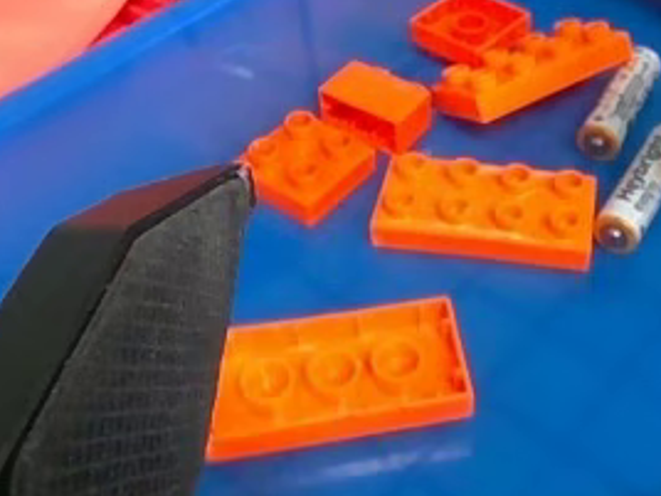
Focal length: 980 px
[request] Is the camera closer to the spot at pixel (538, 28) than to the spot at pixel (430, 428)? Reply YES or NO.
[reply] NO
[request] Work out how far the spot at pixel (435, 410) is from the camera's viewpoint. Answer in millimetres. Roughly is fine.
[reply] 227 millimeters or so.
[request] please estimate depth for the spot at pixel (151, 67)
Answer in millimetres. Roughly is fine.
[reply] Maybe 252 millimeters.
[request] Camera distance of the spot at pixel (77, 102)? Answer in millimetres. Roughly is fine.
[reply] About 241 millimeters.
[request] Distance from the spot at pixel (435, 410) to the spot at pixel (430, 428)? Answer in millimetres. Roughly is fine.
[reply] Approximately 7 millimeters.
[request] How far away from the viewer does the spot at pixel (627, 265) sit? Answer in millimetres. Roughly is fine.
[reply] Close to 260 millimeters.
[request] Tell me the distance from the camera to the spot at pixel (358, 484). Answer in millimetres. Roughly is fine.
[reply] Around 225 millimeters.
